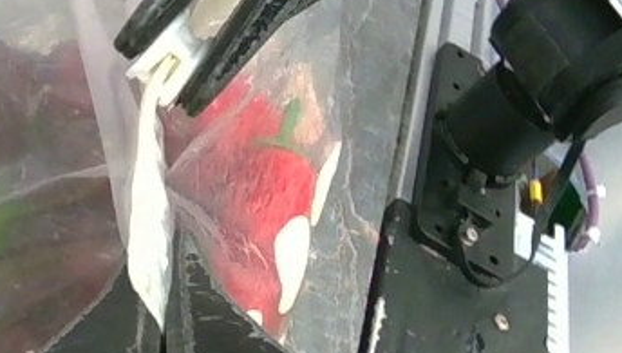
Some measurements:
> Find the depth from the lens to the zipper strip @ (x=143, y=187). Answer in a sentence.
The zipper strip @ (x=143, y=187) is at a depth of 11.8 cm.
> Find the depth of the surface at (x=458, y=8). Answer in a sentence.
The surface at (x=458, y=8) is at a depth of 67.5 cm.
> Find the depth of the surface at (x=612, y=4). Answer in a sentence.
The surface at (x=612, y=4) is at a depth of 44.4 cm.
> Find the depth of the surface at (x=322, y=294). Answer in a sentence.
The surface at (x=322, y=294) is at a depth of 43.0 cm.
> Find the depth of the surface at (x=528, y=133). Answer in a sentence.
The surface at (x=528, y=133) is at a depth of 50.8 cm.
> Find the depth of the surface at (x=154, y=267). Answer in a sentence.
The surface at (x=154, y=267) is at a depth of 11.5 cm.
